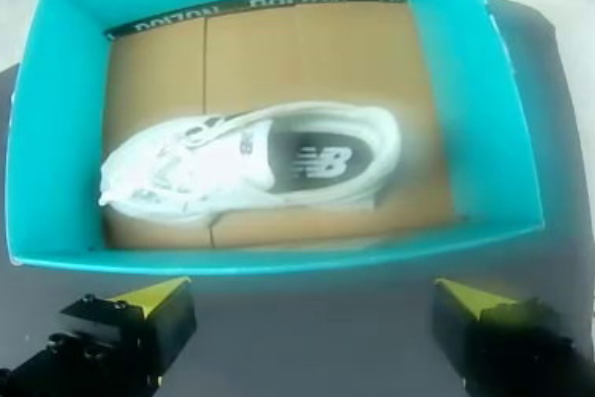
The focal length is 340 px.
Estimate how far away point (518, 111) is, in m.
0.196
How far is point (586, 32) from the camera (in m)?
1.193
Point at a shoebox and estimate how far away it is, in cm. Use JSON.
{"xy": [353, 5], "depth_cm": 36.5}
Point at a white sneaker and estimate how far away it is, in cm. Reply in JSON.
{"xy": [185, 171], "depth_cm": 25.0}
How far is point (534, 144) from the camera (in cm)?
34.4
